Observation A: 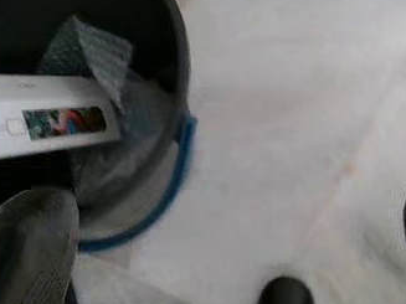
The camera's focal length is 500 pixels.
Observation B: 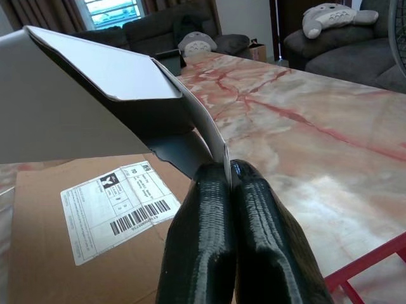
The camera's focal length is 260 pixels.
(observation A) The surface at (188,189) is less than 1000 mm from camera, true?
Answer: Yes.
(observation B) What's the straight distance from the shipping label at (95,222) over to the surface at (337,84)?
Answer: 402 mm.
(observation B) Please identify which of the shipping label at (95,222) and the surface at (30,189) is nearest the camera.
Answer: The shipping label at (95,222).
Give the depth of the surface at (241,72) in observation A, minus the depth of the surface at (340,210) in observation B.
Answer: 498 mm.
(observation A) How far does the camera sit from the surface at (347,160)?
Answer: 648 mm.
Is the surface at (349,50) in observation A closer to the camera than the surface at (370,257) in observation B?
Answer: No.
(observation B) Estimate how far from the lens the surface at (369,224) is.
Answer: 180 mm.
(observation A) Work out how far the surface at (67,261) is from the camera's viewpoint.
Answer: 94 mm.
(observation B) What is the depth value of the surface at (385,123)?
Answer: 290 mm.
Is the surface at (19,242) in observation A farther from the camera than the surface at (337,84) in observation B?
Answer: No.
